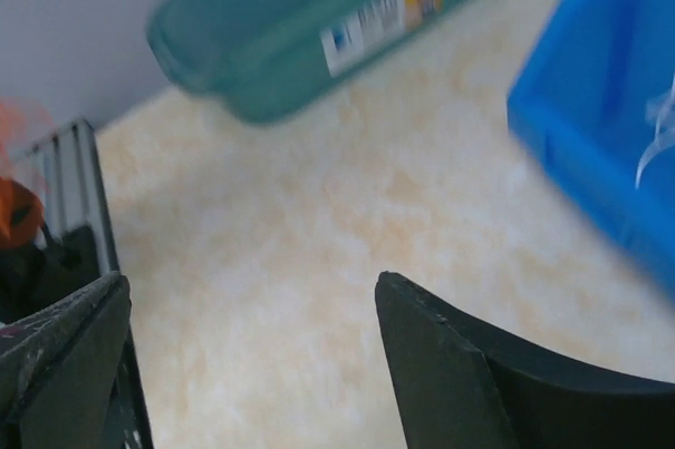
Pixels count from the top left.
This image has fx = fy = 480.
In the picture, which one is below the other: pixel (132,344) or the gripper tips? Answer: Pixel (132,344) appears below the gripper tips in the picture.
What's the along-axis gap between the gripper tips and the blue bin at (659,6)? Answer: The blue bin at (659,6) is 7 in ahead.
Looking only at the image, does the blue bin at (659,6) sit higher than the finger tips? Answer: Yes.
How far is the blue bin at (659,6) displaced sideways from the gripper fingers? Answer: My estimate is 9 in to the right.
